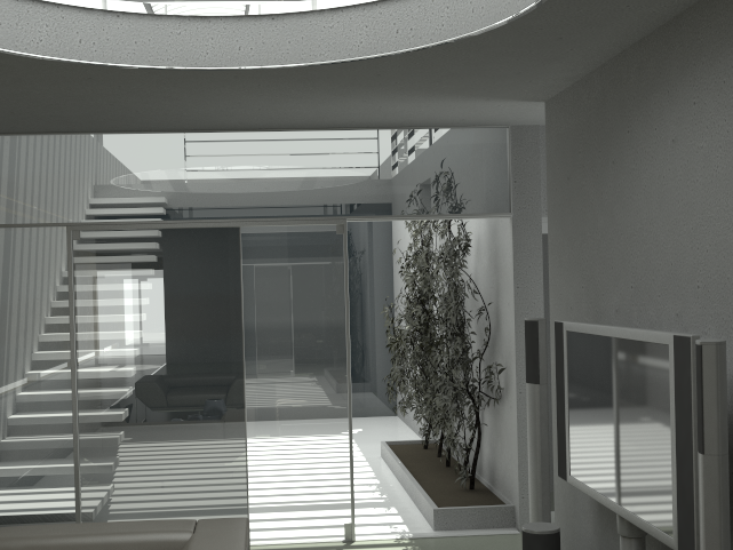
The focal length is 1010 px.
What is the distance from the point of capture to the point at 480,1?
417 centimetres

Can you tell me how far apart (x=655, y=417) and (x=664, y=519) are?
37 cm

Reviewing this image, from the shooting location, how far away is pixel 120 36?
4.59 m

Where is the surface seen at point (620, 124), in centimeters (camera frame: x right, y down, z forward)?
(117, -69, 472)

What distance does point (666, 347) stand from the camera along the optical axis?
12.0 feet

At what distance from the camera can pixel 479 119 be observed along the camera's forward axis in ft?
21.3

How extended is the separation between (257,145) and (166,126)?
23.9 inches

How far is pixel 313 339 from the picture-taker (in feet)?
21.6

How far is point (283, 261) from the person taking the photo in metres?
6.56

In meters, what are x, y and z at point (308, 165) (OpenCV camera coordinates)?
(-0.38, -0.71, 6.63)

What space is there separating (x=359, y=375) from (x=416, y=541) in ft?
20.6

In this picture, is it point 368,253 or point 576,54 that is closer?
point 576,54

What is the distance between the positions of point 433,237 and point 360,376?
11.5ft

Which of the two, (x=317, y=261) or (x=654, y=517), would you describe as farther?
(x=317, y=261)

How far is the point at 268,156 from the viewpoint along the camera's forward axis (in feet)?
21.7

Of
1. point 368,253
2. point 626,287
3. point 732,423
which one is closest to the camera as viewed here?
point 732,423

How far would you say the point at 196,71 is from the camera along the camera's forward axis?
4.80 meters

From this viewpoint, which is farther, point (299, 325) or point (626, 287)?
point (299, 325)

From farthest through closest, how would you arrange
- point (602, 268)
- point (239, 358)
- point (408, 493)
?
1. point (408, 493)
2. point (239, 358)
3. point (602, 268)

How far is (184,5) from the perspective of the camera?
183 inches

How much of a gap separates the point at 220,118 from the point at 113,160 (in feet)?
2.80

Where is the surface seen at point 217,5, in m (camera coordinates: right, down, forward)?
(-0.68, -1.24, 4.68)

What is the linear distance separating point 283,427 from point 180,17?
2878 millimetres
